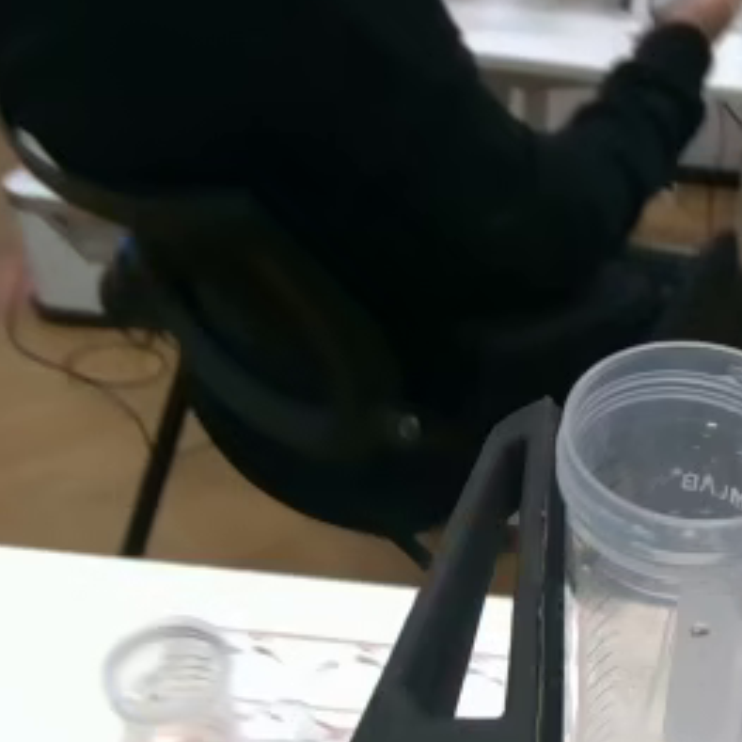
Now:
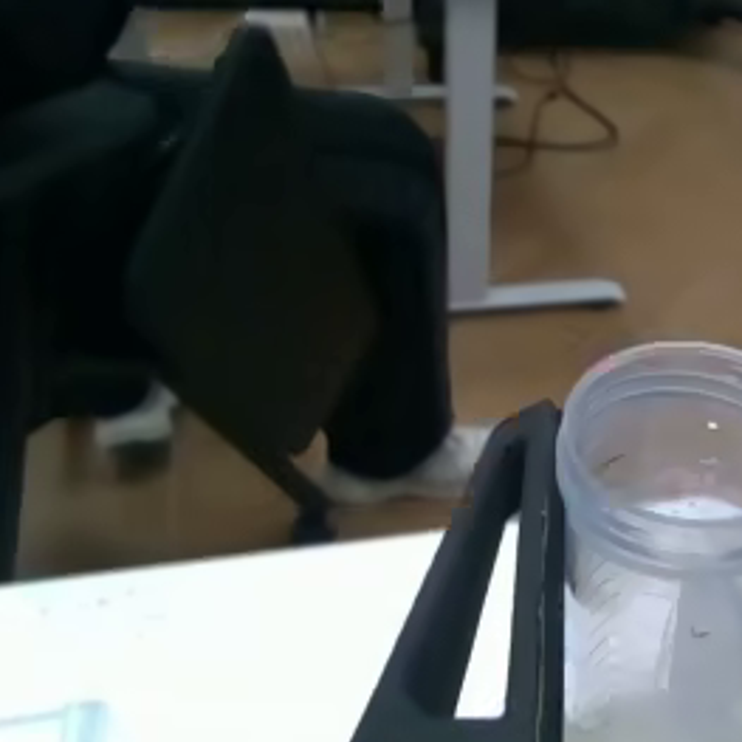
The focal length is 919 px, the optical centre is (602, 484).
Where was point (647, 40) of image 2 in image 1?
out of view
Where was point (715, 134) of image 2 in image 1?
out of view
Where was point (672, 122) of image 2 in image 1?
out of view
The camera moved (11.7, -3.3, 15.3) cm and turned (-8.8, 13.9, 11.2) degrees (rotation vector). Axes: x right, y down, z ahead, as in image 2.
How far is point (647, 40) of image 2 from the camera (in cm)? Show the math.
Same point in image 1: out of view, so can't triangulate
Estimated depth ≈ 273.4 cm
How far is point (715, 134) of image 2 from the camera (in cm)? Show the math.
Same point in image 1: out of view, so can't triangulate
Estimated depth ≈ 232.4 cm
